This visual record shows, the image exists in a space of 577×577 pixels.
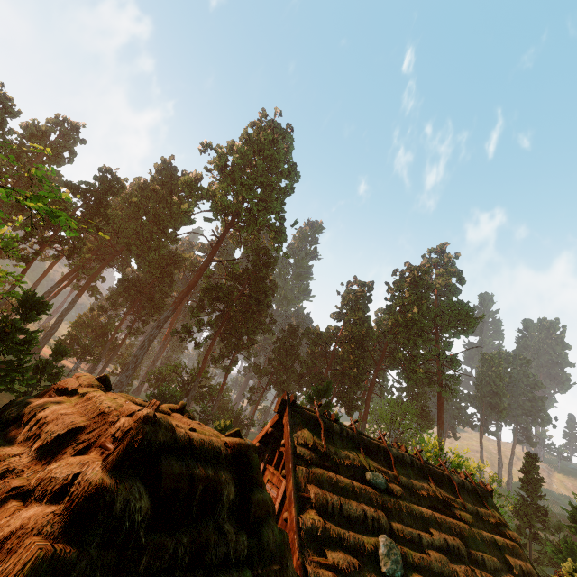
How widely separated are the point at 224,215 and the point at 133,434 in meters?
39.9

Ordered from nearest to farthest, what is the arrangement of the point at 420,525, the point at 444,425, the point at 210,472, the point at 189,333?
the point at 210,472, the point at 420,525, the point at 189,333, the point at 444,425

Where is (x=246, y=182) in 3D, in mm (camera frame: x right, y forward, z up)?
(-6226, 42844, 15732)

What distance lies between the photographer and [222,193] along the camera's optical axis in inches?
1475

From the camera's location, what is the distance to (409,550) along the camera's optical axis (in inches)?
357

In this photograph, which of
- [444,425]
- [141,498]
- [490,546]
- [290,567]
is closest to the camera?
[141,498]

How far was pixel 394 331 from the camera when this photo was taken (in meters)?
51.5

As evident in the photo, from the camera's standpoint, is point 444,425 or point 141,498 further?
point 444,425

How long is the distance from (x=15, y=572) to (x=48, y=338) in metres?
46.1

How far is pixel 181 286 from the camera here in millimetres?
67562

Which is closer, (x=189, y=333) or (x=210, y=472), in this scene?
(x=210, y=472)

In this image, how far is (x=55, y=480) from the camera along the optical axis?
360 centimetres

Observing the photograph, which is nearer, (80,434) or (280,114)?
(80,434)

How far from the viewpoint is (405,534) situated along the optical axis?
9.44 meters

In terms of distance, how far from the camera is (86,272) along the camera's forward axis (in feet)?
152

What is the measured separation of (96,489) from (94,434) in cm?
126

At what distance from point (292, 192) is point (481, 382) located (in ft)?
221

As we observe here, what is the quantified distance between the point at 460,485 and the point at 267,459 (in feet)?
31.3

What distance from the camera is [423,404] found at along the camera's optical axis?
197 ft

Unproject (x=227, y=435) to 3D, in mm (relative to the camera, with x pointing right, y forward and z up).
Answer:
(-1349, 6395, -3247)

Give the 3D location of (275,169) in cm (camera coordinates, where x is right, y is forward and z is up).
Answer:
(-216, 4762, 1972)

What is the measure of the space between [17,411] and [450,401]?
267 feet

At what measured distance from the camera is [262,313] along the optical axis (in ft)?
169
